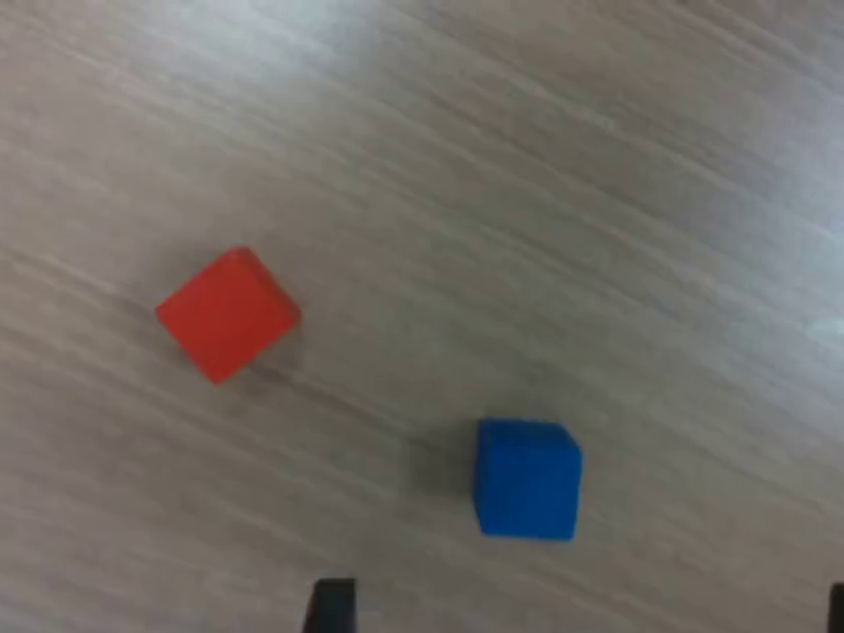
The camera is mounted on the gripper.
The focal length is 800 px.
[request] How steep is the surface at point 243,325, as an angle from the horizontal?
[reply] 0 deg
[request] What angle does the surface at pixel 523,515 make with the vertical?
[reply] 87 deg
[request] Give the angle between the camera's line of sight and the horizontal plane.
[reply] 83 deg
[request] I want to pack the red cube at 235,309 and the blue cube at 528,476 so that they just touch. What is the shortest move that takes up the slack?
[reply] 0.059 m
